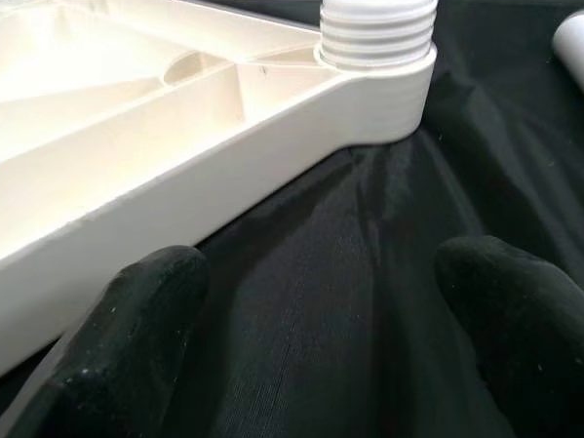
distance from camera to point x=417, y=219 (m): 0.15
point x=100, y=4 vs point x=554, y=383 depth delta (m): 0.24
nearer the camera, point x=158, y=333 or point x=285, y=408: point x=158, y=333
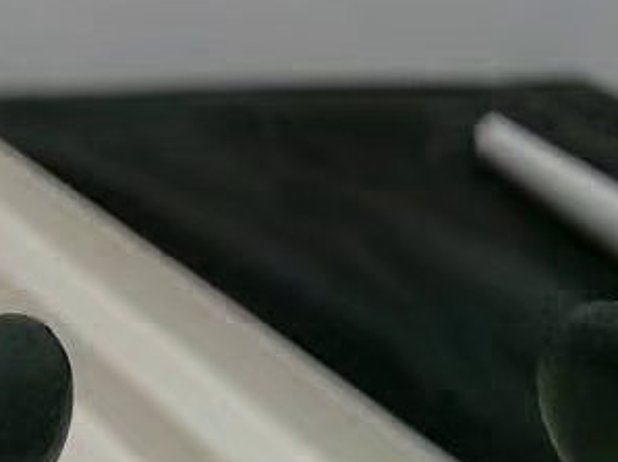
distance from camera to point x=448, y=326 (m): 0.36
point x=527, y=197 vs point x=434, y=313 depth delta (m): 0.10
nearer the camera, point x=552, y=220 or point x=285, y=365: point x=285, y=365
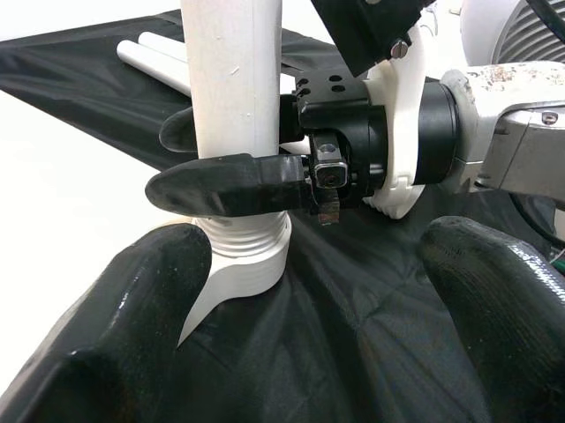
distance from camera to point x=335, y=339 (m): 0.19
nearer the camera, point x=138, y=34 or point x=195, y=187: point x=195, y=187
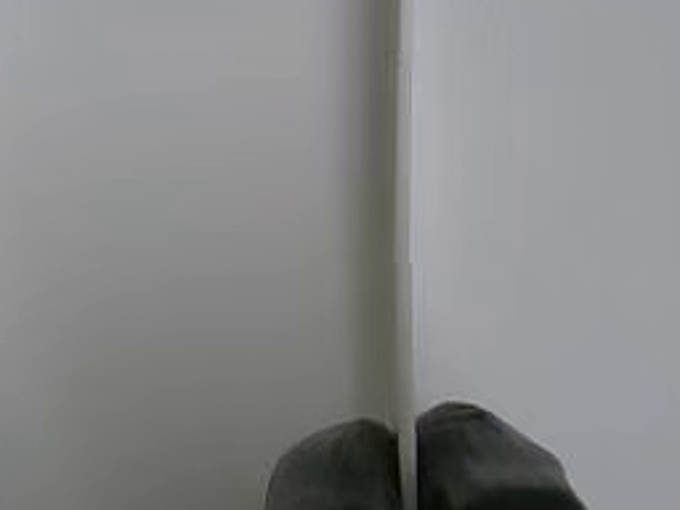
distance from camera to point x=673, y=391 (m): 0.13
